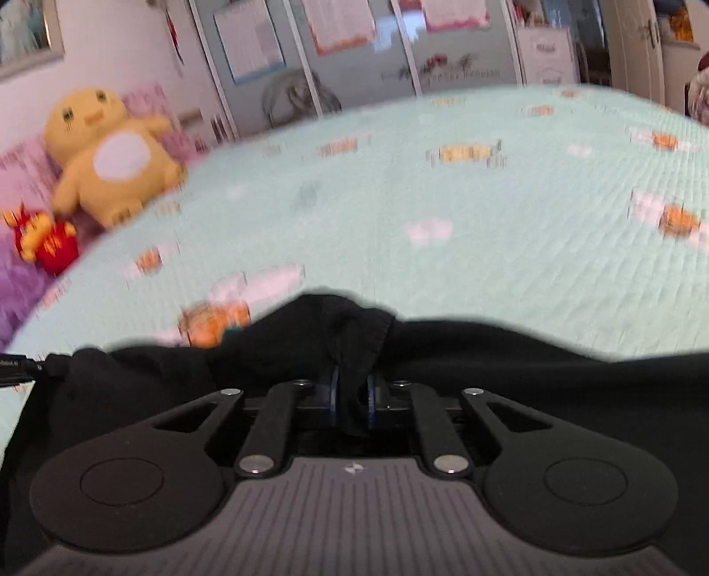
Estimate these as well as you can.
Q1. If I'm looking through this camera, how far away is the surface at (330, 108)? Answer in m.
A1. approximately 1.93 m

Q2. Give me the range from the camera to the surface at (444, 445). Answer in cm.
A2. approximately 6 cm

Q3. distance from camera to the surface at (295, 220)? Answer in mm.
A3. approximately 433 mm

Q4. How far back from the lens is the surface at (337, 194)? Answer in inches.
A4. approximately 18 in

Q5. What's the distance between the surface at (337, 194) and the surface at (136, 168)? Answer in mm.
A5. approximately 877 mm

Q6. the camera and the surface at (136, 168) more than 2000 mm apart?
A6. no

